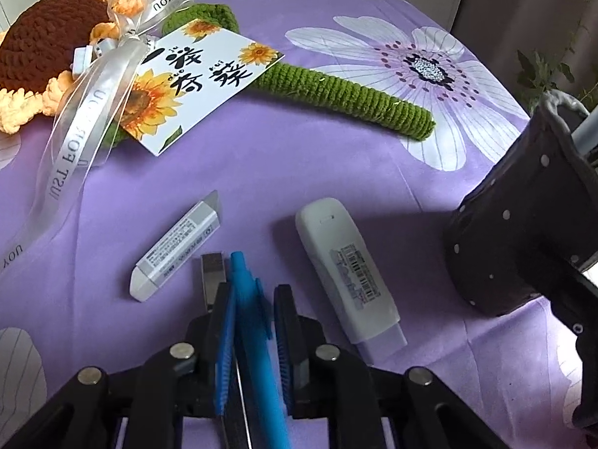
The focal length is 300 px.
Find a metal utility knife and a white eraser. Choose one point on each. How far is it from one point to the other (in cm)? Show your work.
Metal utility knife: at (240, 445), depth ≈ 9.9 cm
White eraser: at (177, 252), depth ≈ 13.2 cm
Difference in the image plane ≈ 8.3 cm
Depth difference = 13.2 - 9.9 = 3.3 cm
Straight-line distance = √(difference in the image plane² + depth difference²) = √(8.3² + 3.3²) = 8.9 cm
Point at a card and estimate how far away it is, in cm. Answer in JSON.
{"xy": [197, 81], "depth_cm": 17.1}
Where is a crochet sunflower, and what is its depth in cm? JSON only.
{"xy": [59, 46], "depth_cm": 17.2}
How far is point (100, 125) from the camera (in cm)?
13.9
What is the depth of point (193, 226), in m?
0.137
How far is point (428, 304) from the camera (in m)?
0.129
